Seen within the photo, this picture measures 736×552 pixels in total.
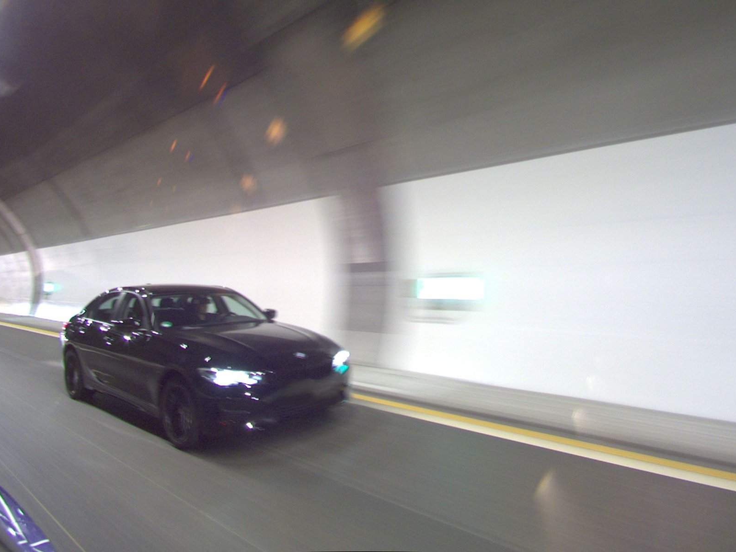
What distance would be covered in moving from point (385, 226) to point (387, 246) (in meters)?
0.34

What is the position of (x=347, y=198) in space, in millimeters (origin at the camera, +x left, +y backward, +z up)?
(364, -8242, 1340)

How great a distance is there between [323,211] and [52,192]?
1254 cm

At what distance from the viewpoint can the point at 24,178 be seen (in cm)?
1646

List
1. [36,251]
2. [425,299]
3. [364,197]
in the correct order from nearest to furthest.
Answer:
[425,299] < [364,197] < [36,251]

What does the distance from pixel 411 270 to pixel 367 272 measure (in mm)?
969

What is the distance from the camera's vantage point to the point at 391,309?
7.81 m

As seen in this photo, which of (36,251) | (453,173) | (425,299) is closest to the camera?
(453,173)

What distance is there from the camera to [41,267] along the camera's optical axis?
20616 mm

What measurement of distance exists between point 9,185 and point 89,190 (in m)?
6.07

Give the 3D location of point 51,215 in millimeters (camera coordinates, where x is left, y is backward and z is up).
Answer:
(12020, -17406, 2247)

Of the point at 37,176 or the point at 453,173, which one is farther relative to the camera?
the point at 37,176

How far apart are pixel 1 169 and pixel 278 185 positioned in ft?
46.2

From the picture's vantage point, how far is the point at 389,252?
788 cm

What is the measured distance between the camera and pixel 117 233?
1485 cm

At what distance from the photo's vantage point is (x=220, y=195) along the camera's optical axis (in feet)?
34.6

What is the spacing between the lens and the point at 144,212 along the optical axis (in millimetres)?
13094

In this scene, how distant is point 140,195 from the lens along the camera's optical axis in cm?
1273

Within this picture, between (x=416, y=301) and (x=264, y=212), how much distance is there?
163 inches

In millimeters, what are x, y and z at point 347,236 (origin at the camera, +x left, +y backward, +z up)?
(365, -8420, 703)

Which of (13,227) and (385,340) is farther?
(13,227)

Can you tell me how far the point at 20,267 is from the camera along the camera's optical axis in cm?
2287
